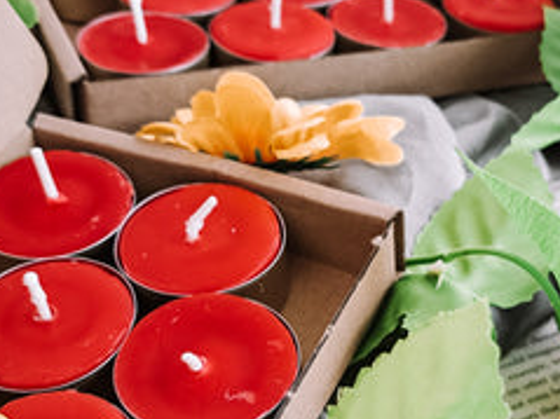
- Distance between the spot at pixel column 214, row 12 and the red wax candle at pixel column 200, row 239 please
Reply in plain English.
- The spot at pixel column 214, row 12 and the red wax candle at pixel column 200, row 239 are 13.6 cm apart.
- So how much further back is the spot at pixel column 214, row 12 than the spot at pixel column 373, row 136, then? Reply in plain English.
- Measured from the camera, the spot at pixel column 214, row 12 sits behind the spot at pixel column 373, row 136 by 8.7 cm.
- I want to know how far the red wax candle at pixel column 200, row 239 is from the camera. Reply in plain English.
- From the viewpoint of this photo, the red wax candle at pixel column 200, row 239 is 36.7 cm away.
